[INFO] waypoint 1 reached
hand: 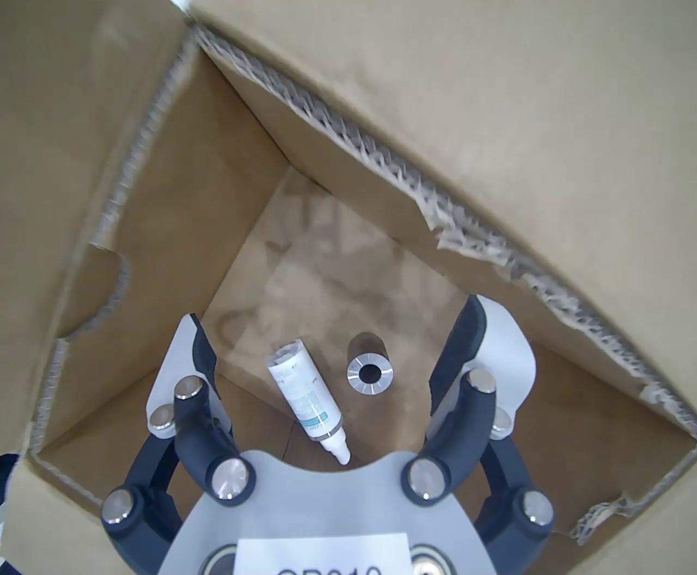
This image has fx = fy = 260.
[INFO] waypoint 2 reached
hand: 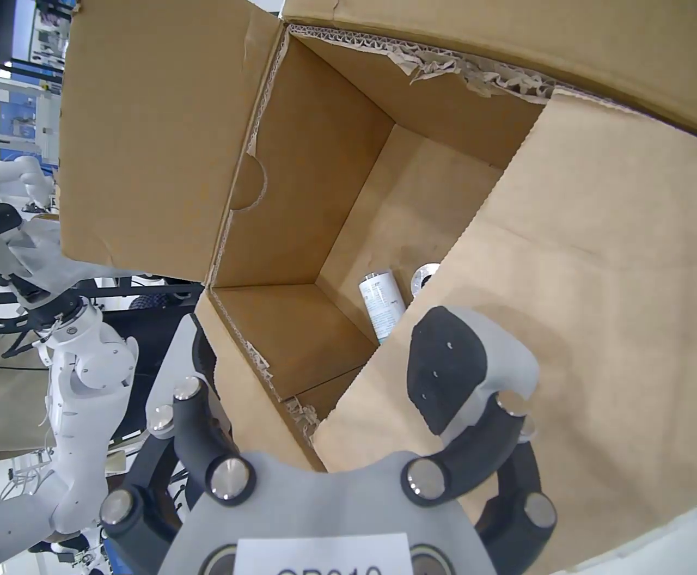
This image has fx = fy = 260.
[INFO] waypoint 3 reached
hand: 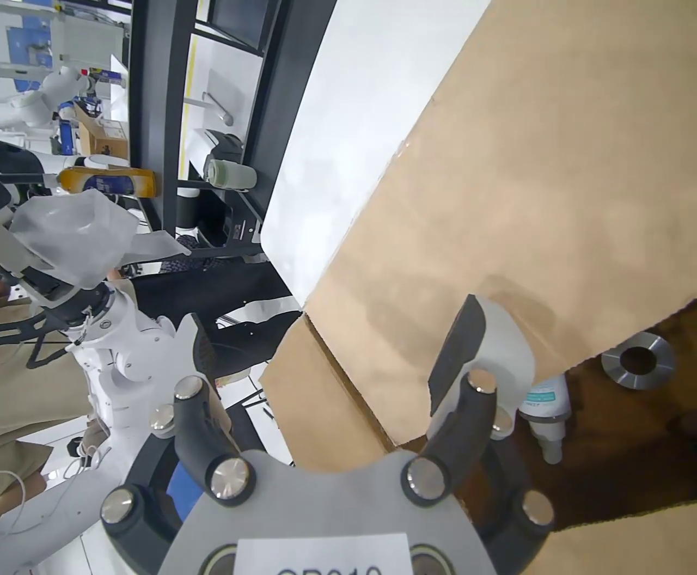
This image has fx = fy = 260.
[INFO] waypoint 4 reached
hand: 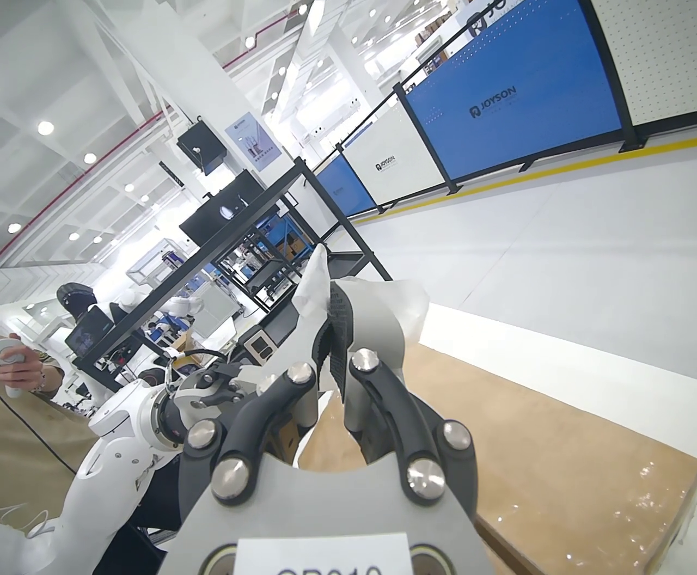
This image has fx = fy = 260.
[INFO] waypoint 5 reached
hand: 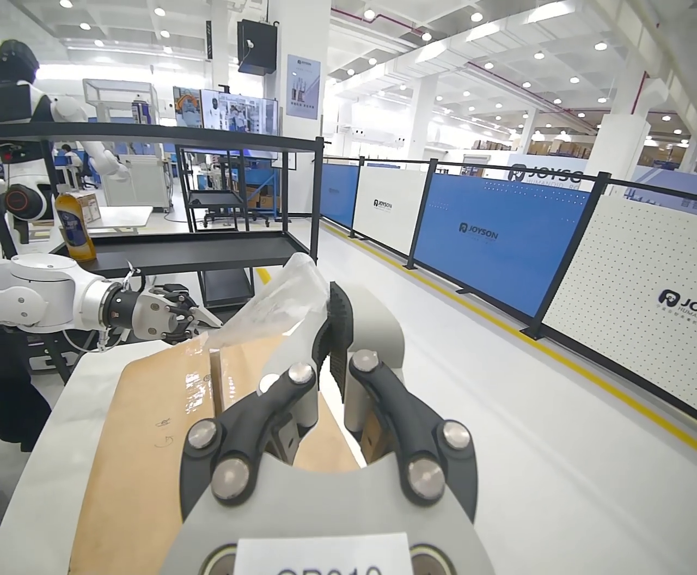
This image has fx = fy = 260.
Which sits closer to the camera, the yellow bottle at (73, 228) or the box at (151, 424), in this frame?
the box
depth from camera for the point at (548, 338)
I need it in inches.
76.9 in
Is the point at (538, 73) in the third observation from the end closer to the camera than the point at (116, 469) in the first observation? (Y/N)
Y
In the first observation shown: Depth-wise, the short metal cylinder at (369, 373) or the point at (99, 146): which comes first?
the point at (99, 146)
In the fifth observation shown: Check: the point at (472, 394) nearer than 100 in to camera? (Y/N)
Y
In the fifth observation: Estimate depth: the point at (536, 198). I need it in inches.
72.0 in
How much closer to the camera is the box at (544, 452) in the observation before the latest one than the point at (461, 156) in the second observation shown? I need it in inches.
1.6 in
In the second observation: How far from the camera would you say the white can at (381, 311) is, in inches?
10.8 in
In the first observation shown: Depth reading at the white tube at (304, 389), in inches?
9.5 in
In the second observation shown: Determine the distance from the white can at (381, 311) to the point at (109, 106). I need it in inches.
10.6 in
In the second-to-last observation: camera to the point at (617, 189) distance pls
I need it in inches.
51.9 in
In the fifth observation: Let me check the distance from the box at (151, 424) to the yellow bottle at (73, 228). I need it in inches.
29.1 in
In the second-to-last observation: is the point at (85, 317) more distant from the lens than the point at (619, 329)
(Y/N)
Y
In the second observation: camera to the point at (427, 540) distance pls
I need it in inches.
2.4 in
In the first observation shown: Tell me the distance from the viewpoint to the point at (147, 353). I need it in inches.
8.3 in
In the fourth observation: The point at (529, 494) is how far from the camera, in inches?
7.4 in
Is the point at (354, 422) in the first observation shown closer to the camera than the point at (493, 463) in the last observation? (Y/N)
Y
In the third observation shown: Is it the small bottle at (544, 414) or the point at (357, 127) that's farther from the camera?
the point at (357, 127)
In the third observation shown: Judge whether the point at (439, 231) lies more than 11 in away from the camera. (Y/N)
N
